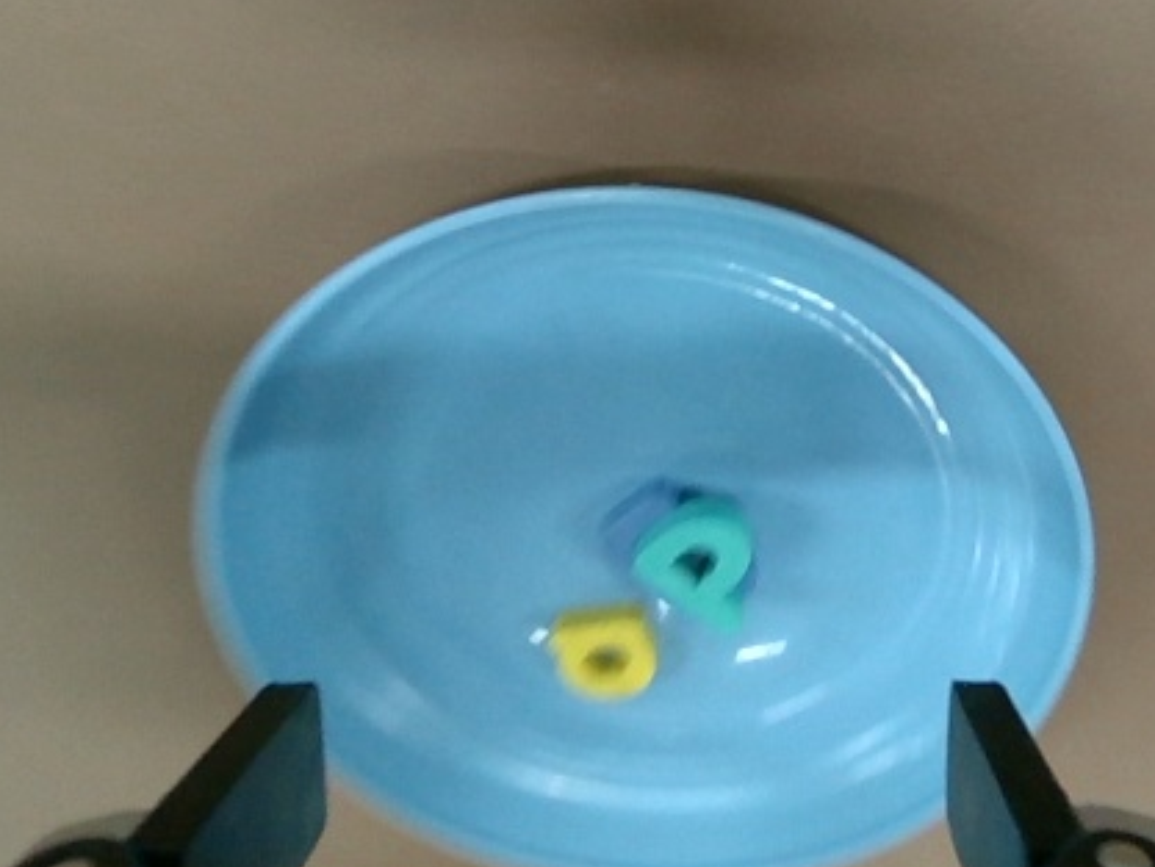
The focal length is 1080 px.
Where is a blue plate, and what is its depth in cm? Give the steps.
Location: (430, 447)
Opposite edges: (198, 540), (1089, 540)
Size in the image = 1089 - 198 = 891 px
Physical size ≈ 19.4 cm
Distance = focal length · physical size / size in the image = 1080 · 19.4 / 891 = 23.5 cm
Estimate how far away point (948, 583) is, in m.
0.257
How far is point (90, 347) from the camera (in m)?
0.245
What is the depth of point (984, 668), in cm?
26.0
